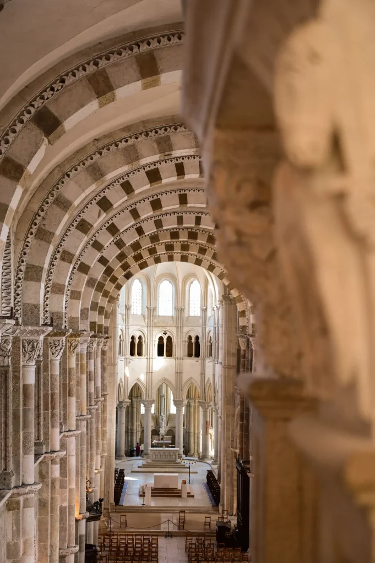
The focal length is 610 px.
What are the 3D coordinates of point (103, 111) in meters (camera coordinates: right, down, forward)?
(-1.24, -2.52, 9.05)

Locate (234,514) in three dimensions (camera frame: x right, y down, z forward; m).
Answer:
(1.69, 8.45, 22.08)

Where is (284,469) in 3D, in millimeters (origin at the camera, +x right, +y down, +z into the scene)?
(372, 720, 2332)

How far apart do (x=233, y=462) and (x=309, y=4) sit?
22238 mm

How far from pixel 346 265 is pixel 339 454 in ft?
1.47

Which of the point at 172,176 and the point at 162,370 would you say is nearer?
the point at 172,176

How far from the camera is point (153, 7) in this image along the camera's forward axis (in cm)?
621

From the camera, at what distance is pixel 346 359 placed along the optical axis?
4.74 feet

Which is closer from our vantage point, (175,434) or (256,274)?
(256,274)

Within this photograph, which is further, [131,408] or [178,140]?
[131,408]

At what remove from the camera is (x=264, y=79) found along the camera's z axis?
66.4 inches

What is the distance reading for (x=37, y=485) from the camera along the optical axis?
938 cm

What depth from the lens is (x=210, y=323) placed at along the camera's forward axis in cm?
3516

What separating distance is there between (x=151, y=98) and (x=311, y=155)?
819 centimetres

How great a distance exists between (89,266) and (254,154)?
12027mm

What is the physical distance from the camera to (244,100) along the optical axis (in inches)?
80.1

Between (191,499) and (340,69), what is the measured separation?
25763 mm

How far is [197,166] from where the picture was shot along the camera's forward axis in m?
12.5

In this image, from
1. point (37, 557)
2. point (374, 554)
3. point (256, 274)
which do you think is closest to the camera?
point (374, 554)

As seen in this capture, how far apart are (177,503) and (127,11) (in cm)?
2206

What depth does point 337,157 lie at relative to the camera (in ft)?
4.86

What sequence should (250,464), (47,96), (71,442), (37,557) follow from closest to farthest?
(47,96) < (37,557) < (71,442) < (250,464)

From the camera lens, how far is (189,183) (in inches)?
594
